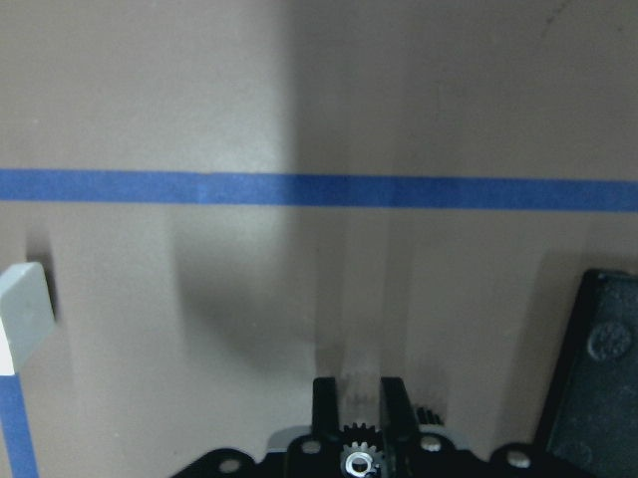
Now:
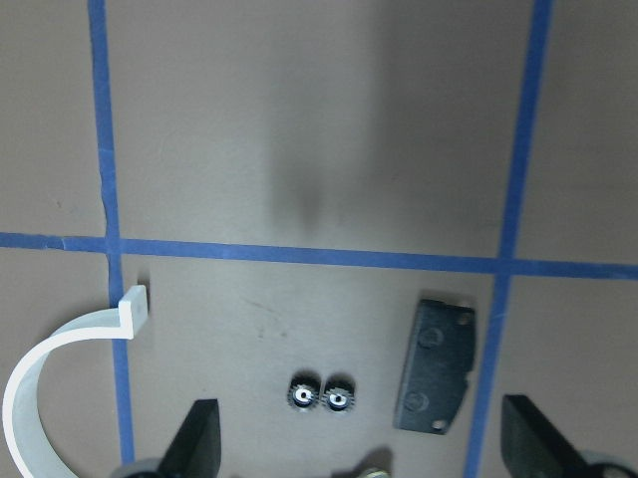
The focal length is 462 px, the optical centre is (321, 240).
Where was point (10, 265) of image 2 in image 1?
out of view
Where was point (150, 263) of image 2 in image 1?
[48, 219]
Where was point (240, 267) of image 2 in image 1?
[234, 219]
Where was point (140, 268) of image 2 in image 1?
[28, 229]
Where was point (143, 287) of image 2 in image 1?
[35, 266]
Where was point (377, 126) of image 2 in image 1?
out of view
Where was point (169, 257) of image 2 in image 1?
[88, 204]
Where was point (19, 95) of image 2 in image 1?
out of view
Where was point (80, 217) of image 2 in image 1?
out of view
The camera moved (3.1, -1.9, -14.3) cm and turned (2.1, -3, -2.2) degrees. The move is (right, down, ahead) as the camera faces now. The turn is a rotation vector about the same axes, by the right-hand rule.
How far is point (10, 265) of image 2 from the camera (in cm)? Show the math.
Match in image 1: out of view, so can't triangulate
Estimated depth ≈ 29.4 cm
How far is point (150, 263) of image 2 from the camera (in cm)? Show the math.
Match in image 1: (48, 219)
Lens distortion: small
With the camera's turn undone = (48, 219) rotated by (-2.1, 3, 2.2) degrees = (81, 227)
Parallax in x = 81 − 150 = -69 px
Pixels from centre = 81 − 321 = -240 px
Depth = (focal length × move right − pixels from centre × move ahead) / parallax = (462 × 3.1 − (-240) × (-14.3)) / (-69) = (1432.2 − 3432) / (-69) = -1999.8 / (-69) = 29.0 cm
